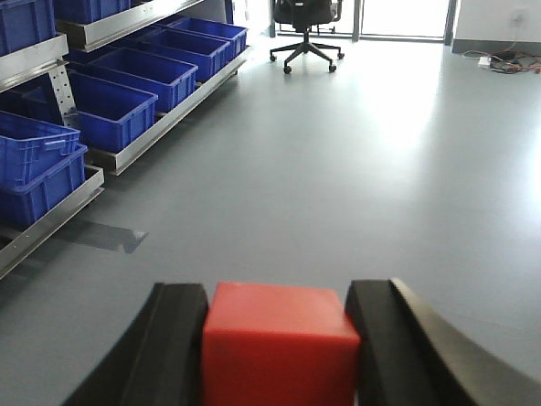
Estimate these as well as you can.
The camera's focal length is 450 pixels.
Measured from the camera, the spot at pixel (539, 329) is 54.2 inches away.
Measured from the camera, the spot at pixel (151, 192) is 83.1 inches away.
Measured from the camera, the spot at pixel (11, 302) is 61.4 inches away.
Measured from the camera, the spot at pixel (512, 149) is 91.7 inches away.
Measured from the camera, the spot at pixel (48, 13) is 57.5 inches away.
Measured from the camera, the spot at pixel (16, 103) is 78.7 inches away.
